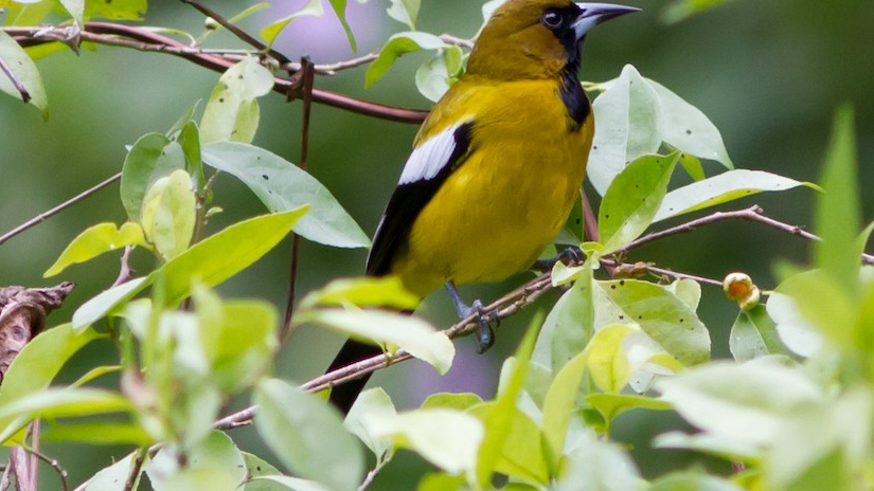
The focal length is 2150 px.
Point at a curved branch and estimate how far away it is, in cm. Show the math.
Location: (198, 59)
Opposite edges: (4, 29), (424, 116)
Size in pixels = √((424 − 4)² + (116 − 29)²) = 429 px
Real size ≈ 14.1 cm
Depth = focal length × real size ÷ size in pixels = 2150 × 14.1 ÷ 429 = 70.7 cm
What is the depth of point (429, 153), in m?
0.950
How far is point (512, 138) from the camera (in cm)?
93.3
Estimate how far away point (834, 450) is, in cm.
45.7
